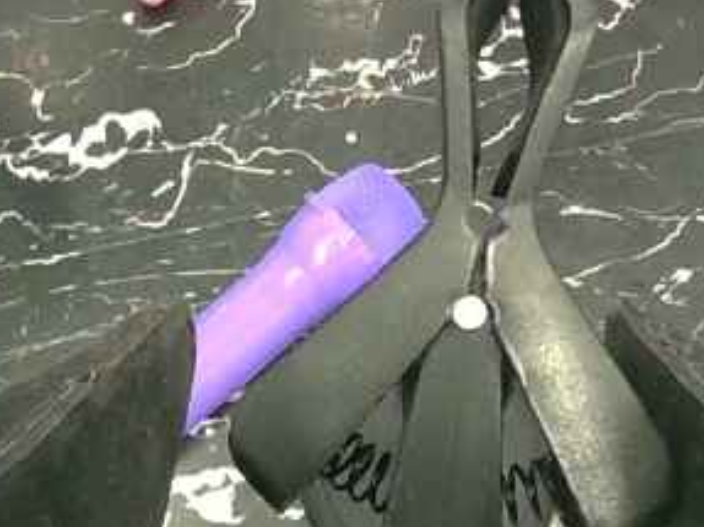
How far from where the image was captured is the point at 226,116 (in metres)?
0.453

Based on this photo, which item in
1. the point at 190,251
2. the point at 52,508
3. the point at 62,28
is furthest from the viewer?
the point at 62,28

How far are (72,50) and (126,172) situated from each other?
70 mm

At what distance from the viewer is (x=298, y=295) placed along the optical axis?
0.390 metres

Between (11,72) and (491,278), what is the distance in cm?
40.6

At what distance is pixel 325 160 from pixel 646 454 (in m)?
0.346

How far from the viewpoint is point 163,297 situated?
432 millimetres

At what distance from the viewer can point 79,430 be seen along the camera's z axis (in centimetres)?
10.3

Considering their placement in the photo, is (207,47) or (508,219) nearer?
(508,219)

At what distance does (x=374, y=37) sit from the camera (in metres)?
0.460

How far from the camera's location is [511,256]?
0.111 m

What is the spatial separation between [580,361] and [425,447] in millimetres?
20

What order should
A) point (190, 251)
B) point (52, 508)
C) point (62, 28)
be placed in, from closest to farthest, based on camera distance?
point (52, 508) → point (190, 251) → point (62, 28)

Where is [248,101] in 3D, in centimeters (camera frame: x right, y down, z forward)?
(-4.8, -7.7, 45.4)

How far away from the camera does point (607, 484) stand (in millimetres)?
108

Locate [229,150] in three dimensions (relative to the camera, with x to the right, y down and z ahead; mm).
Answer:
(-56, -53, 448)

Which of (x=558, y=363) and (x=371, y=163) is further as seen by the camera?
(x=371, y=163)

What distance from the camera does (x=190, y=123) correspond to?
453 mm

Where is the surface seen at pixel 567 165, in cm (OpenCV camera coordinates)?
(10.0, -4.6, 43.9)

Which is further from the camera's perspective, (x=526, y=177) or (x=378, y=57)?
(x=378, y=57)

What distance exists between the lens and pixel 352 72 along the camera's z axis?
45.6 cm

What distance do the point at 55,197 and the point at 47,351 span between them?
0.071m

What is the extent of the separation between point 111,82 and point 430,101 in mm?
152
